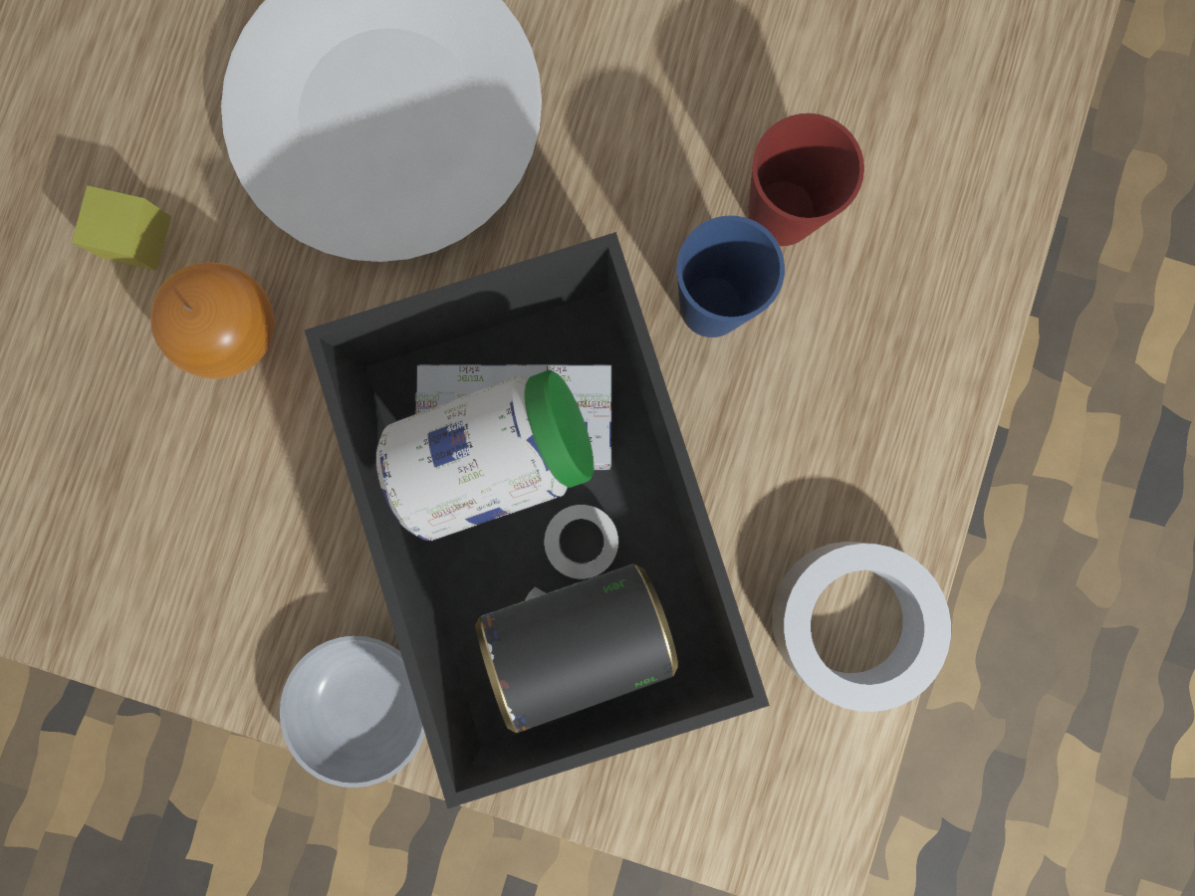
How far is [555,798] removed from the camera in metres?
0.696

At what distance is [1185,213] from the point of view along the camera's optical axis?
4.445ft

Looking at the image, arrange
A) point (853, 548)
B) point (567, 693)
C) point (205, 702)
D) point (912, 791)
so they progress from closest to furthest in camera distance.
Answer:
point (567, 693) < point (853, 548) < point (205, 702) < point (912, 791)

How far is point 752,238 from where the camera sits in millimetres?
628

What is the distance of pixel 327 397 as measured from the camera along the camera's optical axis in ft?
1.956

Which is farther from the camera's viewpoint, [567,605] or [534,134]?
[534,134]

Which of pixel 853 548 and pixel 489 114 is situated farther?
pixel 489 114

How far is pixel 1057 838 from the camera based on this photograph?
1300mm

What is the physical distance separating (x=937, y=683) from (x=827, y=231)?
0.813 m

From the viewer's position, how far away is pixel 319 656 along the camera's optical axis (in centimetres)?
68.4

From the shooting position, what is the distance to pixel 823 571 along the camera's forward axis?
657mm

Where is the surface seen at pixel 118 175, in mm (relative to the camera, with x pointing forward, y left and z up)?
(730, 357, 203)

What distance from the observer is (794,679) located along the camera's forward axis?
0.700 metres

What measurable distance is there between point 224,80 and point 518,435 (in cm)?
38.1

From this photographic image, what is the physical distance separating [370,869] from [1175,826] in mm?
1070

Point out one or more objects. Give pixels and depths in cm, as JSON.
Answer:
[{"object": "cup", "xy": [727, 274], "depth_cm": 70.3}, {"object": "cube", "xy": [121, 228], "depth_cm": 68.5}]

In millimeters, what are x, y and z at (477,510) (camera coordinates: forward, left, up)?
(567, 69, -36)

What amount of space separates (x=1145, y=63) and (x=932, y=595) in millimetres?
1099
